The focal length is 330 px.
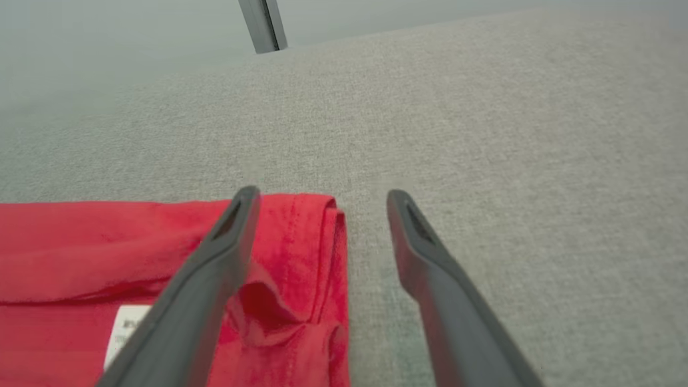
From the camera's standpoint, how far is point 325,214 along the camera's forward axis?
0.148m

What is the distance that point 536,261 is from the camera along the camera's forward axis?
0.134m

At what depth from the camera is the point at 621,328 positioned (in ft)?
0.377

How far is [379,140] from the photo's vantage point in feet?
0.626

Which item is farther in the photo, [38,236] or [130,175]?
[130,175]

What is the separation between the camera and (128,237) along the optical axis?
0.160m

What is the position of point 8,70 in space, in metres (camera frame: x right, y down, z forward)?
(-0.694, -0.254, 0.593)

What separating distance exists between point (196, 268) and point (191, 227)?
9.3 centimetres

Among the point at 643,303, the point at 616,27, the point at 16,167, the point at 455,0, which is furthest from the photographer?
the point at 455,0

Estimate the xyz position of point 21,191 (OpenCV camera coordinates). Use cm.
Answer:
(-22.1, -0.1, 20.3)

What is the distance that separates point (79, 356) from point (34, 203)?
0.114 metres

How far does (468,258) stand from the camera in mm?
138

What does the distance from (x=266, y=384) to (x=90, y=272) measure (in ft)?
0.330

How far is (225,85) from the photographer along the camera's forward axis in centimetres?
27.1

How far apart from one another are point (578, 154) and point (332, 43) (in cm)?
23.5

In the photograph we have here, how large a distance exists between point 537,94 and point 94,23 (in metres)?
0.708

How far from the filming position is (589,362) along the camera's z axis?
0.110 metres

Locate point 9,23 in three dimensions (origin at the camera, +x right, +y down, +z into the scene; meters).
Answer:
(-0.622, -0.315, 0.526)

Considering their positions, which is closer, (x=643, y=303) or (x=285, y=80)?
(x=643, y=303)

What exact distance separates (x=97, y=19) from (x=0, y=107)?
38.4cm

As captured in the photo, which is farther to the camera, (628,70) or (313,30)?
(313,30)

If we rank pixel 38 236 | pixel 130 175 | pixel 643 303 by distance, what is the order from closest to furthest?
pixel 643 303 < pixel 38 236 < pixel 130 175

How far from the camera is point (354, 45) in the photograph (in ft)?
0.986
